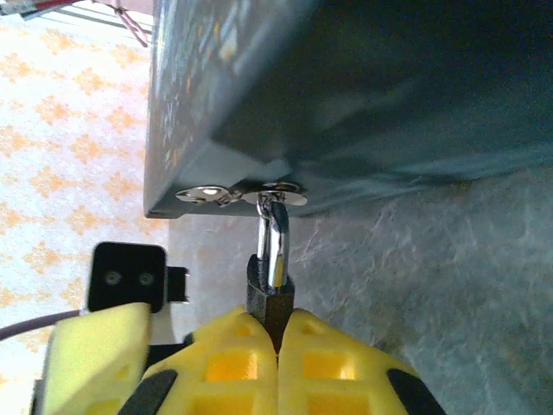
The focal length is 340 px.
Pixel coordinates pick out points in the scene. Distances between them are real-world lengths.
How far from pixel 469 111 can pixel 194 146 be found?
47 millimetres

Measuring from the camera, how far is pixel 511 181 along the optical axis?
84mm

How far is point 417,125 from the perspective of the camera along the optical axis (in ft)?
0.18

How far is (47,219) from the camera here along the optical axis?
0.63 m

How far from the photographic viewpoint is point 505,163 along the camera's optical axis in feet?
0.26

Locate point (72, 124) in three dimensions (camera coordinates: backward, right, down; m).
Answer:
(-0.666, -0.414, -0.159)

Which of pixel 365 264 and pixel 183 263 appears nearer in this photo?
pixel 365 264

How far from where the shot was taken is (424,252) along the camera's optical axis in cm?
10.7

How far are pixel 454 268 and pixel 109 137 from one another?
73.6 centimetres

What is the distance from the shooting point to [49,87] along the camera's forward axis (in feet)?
2.15

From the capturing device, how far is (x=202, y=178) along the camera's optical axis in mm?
82

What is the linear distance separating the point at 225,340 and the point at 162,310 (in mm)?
141

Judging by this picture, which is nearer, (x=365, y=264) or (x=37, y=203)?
(x=365, y=264)

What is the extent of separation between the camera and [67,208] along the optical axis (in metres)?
0.65

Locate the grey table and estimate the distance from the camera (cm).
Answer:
[432,277], 10.4 cm

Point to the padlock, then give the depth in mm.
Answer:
(263,294), 86 mm

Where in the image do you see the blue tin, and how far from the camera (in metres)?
(389,86), 0.044 metres

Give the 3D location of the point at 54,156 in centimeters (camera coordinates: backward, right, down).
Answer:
(-64.8, -43.6, -9.4)

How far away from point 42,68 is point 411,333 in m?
0.80

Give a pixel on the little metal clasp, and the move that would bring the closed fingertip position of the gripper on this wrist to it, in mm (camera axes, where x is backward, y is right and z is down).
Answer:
[281,192], offset (1, 0, -39)

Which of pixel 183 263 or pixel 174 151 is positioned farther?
pixel 183 263
